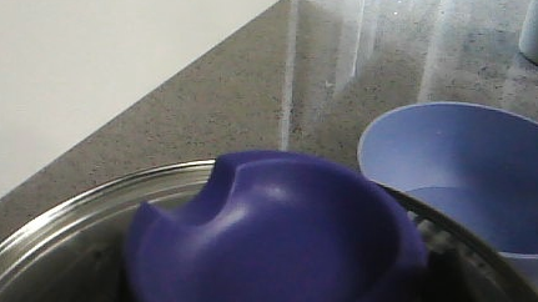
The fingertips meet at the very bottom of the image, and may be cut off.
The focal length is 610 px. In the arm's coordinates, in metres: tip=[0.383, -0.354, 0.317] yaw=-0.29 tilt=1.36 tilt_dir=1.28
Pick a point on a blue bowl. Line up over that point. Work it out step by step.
Blue bowl: pixel (282, 273)
Going straight down, the gripper lands at: (274, 292)
Gap right in the image ≈ 0.002 m
Gap up in the image ≈ 0.004 m
Image right, in the arm's axes = (cos(yaw), sin(yaw)) = (cos(-0.29), sin(-0.29)) = (0.958, -0.286)
Image up, in the arm's axes = (-sin(yaw), cos(yaw)) = (0.286, 0.958)
Move = gap right * image right + gap up * image up = 0.002 * (0.958, -0.286) + 0.004 * (0.286, 0.958) = (0.003, 0.003) m
New position = tip + move = (0.383, -0.354) + (0.003, 0.003) = (0.386, -0.351) m
Length of the move = sqrt(0.003^2 + 0.003^2) = 0.004 m
Lined up before moving (within 0.02 m)? 0.004 < 0.02, so yes
